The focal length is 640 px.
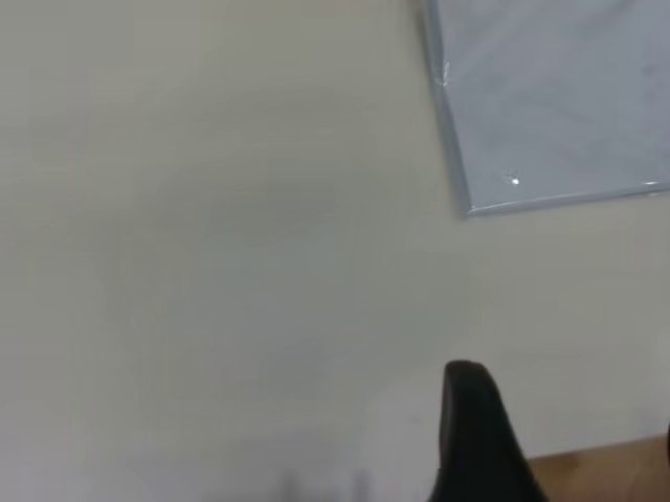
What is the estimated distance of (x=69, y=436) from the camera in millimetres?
454

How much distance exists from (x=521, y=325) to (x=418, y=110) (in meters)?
0.20

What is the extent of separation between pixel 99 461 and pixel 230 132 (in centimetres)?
27.3

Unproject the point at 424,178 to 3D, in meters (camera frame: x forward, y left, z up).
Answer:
(0.532, -0.068, 0.067)

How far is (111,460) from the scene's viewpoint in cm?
45.0

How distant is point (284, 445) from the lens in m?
0.46

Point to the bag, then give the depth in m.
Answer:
(554, 94), 0.562 m

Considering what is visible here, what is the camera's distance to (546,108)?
557 mm

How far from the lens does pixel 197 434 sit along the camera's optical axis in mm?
458

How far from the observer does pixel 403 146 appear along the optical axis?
541 millimetres

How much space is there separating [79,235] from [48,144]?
3.38 inches

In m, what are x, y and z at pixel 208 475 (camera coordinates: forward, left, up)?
(0.450, 0.093, -0.151)

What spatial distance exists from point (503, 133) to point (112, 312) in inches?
13.71

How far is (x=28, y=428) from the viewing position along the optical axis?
45.5 cm

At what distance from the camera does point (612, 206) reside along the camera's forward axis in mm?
531
